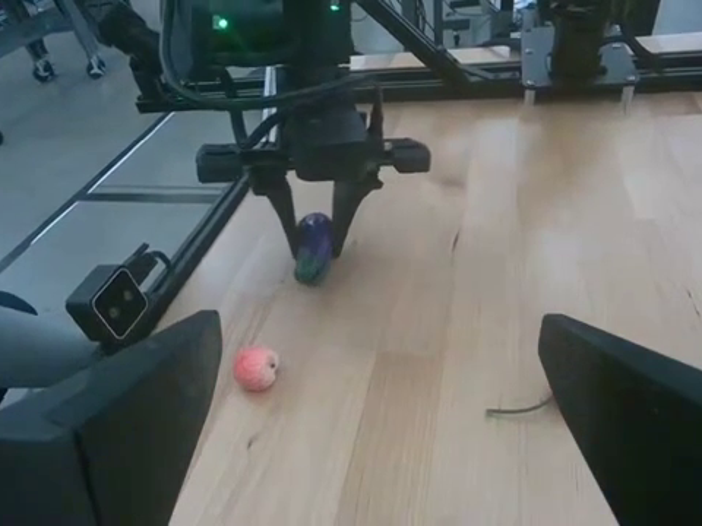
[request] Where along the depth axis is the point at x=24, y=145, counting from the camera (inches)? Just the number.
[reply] 122.2
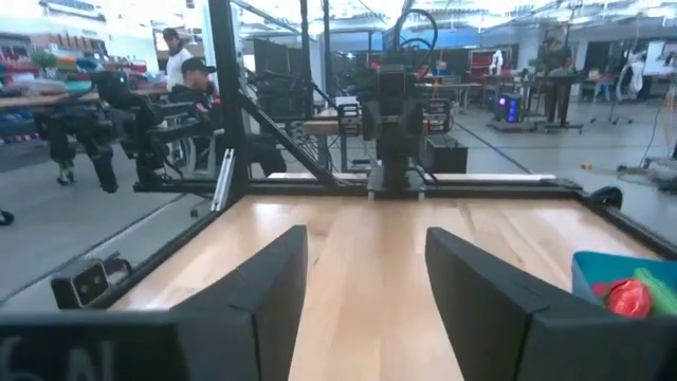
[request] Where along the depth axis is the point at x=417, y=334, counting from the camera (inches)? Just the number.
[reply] 13.8
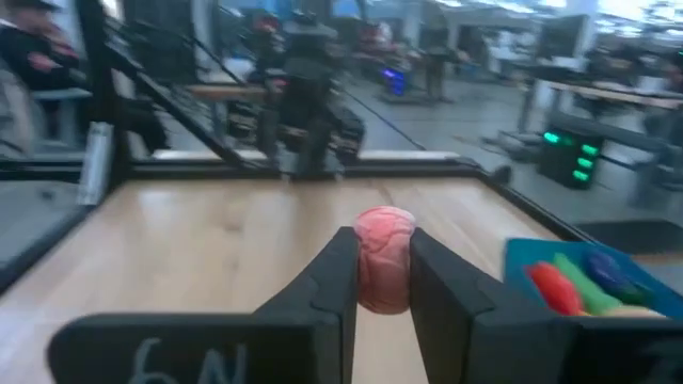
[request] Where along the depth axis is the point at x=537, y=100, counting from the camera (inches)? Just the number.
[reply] 151.8
